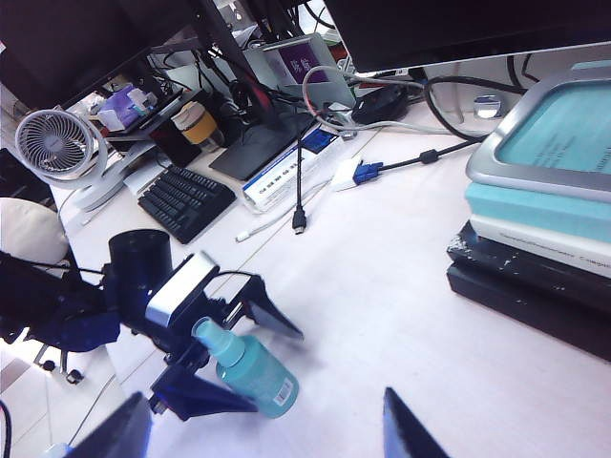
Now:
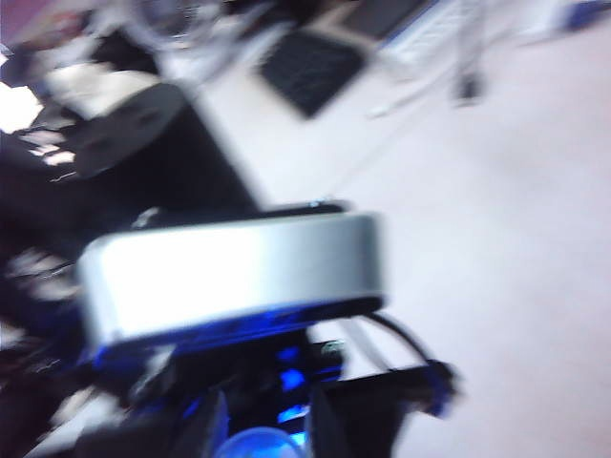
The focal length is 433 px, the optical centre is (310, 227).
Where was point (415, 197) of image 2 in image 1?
hidden
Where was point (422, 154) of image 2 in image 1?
[272, 270]
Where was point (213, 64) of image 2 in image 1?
[100, 193]
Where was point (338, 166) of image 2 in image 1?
hidden
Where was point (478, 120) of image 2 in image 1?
[310, 244]
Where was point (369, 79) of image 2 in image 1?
[237, 212]
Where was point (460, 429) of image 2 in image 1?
out of view
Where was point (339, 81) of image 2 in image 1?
[212, 212]
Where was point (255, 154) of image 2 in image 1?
hidden
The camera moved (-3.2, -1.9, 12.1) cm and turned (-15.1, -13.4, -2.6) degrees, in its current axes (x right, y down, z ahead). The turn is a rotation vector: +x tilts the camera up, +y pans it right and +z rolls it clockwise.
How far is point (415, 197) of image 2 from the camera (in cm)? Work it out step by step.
In image 1: hidden, so can't triangulate
Depth by eye ≈ 43.6 cm
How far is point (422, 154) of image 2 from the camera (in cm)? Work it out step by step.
In image 1: (272, 270)
Lens distortion: small
Corrected for the turn = (272, 270) rotated by (15.1, 13.4, 2.6) degrees = (375, 155)
Shift in x = 375 - 422 = -47 px
Pixels from centre = 375 - 310 = 65 px
Depth = (focal length · move right - pixels from centre · move ahead) / shift = (433 · (-3.2) - 65 · 12.1) / (-47) = (-1385.6 - 786.5) / (-47) = -2172.1 / (-47) = 46.2 cm
